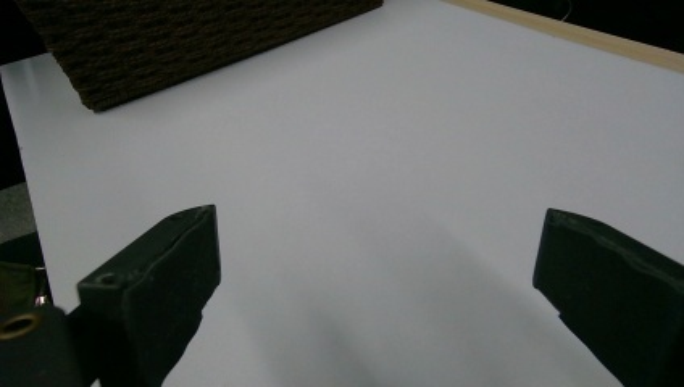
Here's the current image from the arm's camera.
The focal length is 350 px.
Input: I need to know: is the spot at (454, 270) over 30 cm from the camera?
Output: No.
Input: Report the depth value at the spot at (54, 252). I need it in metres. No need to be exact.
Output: I'd estimate 0.23 m.
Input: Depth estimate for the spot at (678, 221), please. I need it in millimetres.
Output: It's 211 mm away.
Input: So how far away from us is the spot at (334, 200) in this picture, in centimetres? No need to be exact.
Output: Depth: 24 cm.
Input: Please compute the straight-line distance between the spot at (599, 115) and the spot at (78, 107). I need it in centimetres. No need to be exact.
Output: About 48 cm apart.
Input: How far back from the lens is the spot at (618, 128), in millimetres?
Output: Maybe 274 mm.
